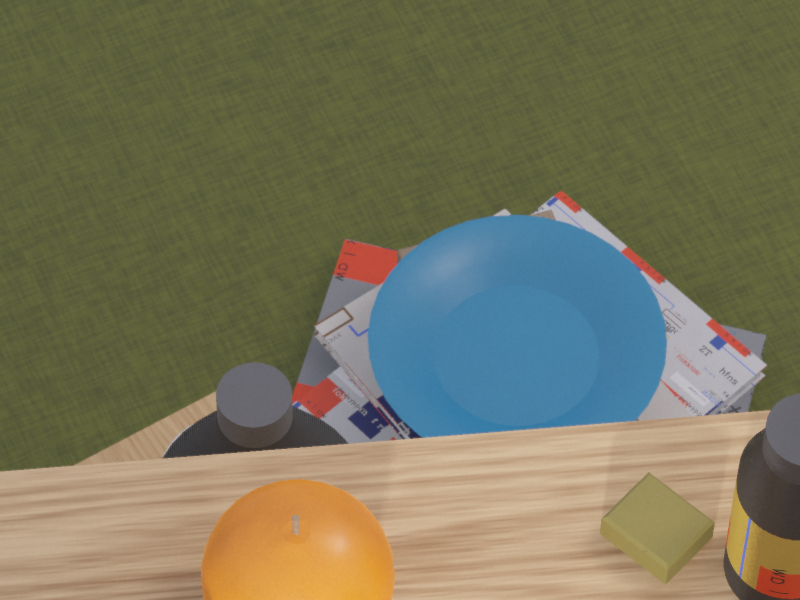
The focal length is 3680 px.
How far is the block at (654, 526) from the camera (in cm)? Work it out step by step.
True span ≈ 3.3 cm
Opposite edges: (621, 500), (693, 556)
Span in pixels = sqrt((693 - 621)^2 + (556 - 500)^2) = 91 px
Distance = focal length * true span / span in pixels = 3680 * 3.3 / 91 = 133.5 cm
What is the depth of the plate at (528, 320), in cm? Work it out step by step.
True span ≈ 13.9 cm
Opposite edges: (368, 334), (660, 310)
Span in pixels = sqrt((660 - 368)^2 + (334 - 310)^2) = 293 px
Distance = focal length * true span / span in pixels = 3680 * 13.9 / 293 = 174.6 cm
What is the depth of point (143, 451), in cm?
179.7
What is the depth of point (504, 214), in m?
1.828
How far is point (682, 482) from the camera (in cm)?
138.2
